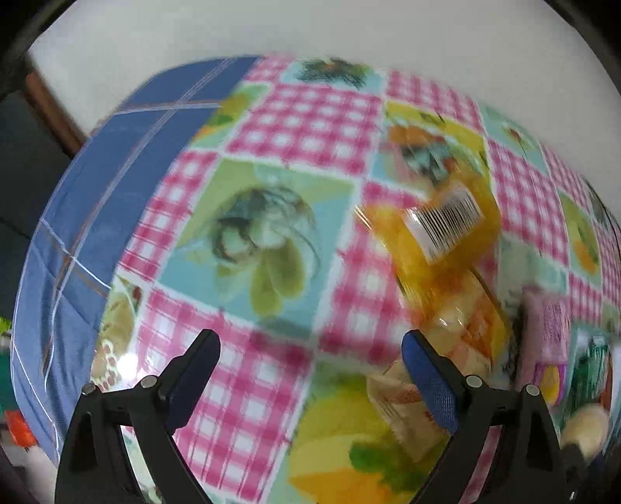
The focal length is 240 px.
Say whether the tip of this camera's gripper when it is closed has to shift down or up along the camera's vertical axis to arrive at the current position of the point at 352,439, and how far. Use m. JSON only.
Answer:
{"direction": "down", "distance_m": 0.070}

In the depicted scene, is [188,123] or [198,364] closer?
[198,364]

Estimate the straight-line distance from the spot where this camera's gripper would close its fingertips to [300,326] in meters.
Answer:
0.009

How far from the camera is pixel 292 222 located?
15.9 centimetres

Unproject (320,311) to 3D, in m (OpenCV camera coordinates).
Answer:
(0.006, 0.027, 0.141)

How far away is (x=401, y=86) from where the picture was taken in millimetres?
204

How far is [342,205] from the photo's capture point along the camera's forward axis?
162 millimetres

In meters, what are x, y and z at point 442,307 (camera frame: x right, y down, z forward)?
(0.070, 0.022, 0.111)

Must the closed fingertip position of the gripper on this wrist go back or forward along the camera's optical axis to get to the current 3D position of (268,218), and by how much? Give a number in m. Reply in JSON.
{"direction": "forward", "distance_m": 0.030}

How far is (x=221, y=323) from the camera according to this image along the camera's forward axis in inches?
5.49

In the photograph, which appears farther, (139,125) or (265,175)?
(139,125)

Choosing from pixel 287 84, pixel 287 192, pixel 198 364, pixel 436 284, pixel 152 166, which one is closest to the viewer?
pixel 198 364

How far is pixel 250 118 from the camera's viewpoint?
0.196 meters

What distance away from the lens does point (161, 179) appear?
0.180 metres

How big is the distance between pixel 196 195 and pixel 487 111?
0.357 m

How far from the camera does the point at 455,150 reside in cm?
17.5

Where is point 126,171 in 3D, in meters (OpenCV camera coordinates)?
(-0.202, -0.105, 0.190)

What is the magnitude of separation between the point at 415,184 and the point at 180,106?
0.951 feet

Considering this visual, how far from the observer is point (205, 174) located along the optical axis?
0.177 metres

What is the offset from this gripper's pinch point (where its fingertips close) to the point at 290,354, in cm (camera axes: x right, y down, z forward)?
(-1.1, 1.7, 0.3)

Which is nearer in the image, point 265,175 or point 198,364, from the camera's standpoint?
point 198,364

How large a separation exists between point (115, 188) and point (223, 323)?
201 millimetres

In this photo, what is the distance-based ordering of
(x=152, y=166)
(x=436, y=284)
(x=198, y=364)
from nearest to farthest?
(x=198, y=364) → (x=436, y=284) → (x=152, y=166)

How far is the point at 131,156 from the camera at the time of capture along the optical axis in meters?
0.198

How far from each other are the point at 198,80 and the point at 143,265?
28.9cm

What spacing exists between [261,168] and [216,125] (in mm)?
89

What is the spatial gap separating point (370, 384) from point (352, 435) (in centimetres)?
3.6
